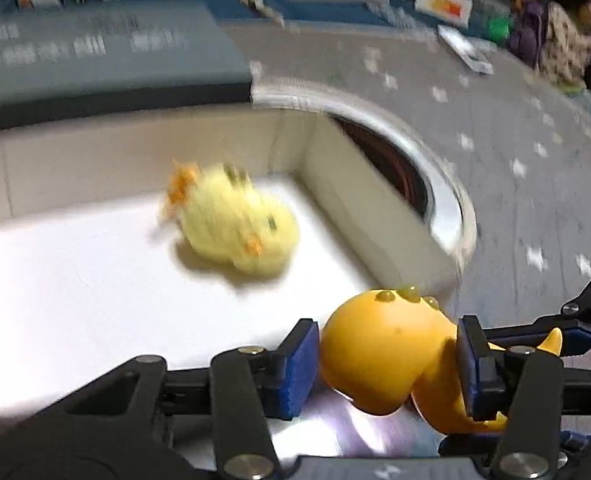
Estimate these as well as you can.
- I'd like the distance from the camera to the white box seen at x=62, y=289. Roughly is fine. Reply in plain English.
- The depth is 27 centimeters.
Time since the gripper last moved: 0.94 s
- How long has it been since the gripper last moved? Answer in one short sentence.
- It has been 0.94 s since the gripper last moved.
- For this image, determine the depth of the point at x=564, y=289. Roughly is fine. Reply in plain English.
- Somewhere near 35 centimeters.
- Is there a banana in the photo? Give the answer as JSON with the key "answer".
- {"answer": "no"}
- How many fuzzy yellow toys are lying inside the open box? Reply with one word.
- One
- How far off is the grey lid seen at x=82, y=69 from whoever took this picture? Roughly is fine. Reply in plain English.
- That's 33 centimeters.
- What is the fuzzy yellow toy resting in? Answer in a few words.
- In the white box
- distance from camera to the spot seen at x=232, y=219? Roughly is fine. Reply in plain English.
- 28 centimeters, roughly.
